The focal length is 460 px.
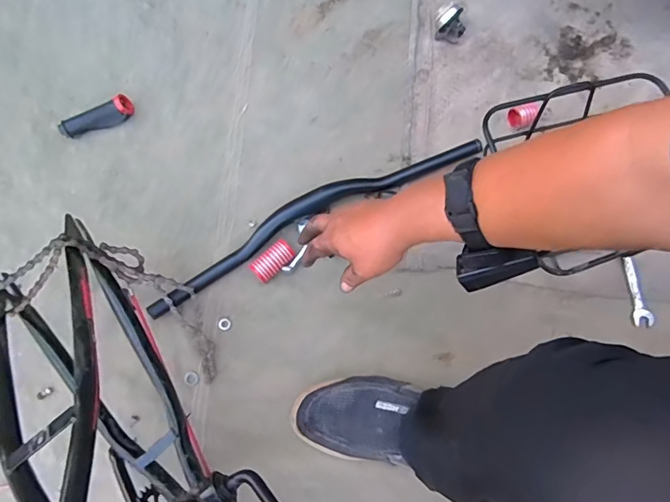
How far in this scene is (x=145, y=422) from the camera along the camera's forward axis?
24.40 inches

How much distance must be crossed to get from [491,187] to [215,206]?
466mm

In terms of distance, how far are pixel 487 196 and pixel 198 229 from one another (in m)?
0.465

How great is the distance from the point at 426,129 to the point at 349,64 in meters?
0.171

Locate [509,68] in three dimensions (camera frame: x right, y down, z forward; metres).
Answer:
(0.281, -0.295, 0.749)

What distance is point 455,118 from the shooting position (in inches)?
28.56

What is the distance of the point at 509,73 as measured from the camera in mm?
747

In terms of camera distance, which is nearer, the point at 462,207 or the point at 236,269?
the point at 462,207

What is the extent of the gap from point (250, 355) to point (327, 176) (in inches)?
11.32

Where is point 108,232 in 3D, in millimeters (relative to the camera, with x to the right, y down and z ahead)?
(-334, -27, 682)

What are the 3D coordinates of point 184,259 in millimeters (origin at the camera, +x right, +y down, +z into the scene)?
(-218, 12, 670)

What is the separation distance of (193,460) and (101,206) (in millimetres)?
393

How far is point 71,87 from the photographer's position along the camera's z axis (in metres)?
0.739

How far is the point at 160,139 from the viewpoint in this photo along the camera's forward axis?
724 mm

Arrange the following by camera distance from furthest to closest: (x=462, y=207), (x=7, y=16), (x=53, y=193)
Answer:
(x=7, y=16), (x=53, y=193), (x=462, y=207)

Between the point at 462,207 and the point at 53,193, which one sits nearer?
the point at 462,207

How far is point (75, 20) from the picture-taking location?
76.5 centimetres

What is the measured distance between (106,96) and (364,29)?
0.432 meters

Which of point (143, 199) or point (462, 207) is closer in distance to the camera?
point (462, 207)

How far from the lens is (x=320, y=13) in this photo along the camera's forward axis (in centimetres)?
77.8

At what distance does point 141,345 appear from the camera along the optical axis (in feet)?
1.831

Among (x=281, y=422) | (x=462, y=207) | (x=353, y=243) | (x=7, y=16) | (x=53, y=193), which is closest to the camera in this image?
(x=462, y=207)

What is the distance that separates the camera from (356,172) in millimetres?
708
